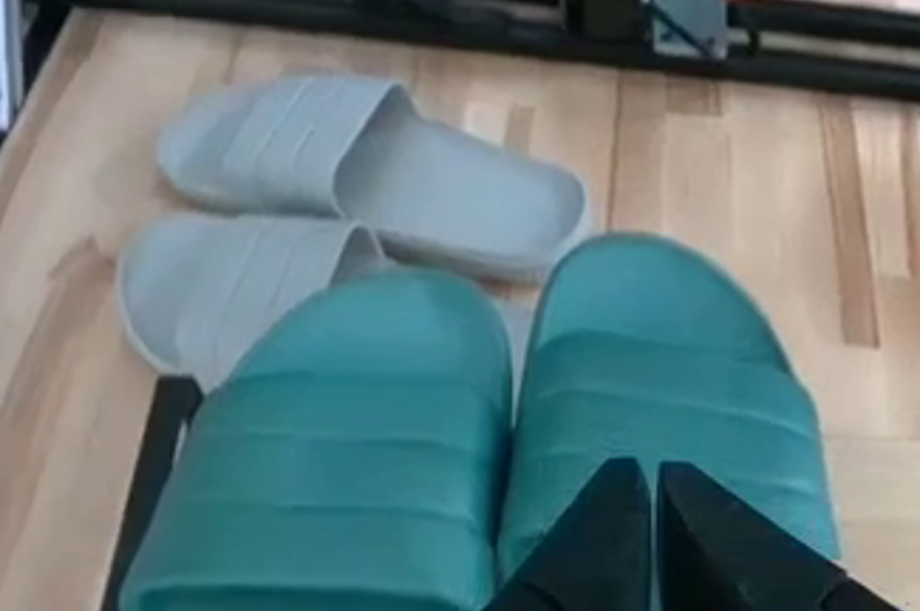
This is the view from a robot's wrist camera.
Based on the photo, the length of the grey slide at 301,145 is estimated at 257 mm.
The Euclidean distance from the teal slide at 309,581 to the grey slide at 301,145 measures 318 mm.
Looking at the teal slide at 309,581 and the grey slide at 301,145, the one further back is the grey slide.
